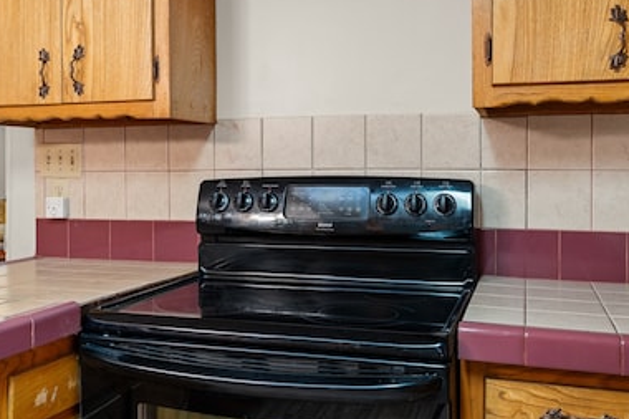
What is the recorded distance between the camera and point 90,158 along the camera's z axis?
2217 millimetres

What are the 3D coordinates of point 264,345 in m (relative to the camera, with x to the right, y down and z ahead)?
(-0.09, 0.25, 1.30)

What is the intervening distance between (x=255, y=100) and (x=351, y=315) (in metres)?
0.85

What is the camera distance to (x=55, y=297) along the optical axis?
1.52 m

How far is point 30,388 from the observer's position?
1.34 metres

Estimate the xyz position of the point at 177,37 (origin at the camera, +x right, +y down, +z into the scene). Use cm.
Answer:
(-36, -46, 184)

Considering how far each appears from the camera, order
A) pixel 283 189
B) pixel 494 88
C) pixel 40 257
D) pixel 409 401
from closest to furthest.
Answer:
pixel 409 401, pixel 494 88, pixel 283 189, pixel 40 257

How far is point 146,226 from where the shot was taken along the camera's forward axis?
216 cm

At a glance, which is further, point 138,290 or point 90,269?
point 90,269

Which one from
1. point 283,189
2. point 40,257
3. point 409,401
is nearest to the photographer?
point 409,401

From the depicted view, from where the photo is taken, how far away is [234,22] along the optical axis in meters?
2.07

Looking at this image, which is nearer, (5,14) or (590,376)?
(590,376)

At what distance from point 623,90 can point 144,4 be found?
3.72ft

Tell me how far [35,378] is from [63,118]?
78 cm

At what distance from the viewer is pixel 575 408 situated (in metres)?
1.27

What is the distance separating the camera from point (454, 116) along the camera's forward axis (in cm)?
189

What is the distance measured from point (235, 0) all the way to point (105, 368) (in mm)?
1146

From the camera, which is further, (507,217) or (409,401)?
(507,217)

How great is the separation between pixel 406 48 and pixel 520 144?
395 mm

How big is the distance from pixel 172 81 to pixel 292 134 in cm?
39

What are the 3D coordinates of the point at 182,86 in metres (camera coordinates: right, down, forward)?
(-0.35, -0.33, 1.87)

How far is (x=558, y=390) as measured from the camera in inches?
50.5

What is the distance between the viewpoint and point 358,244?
1.79 metres
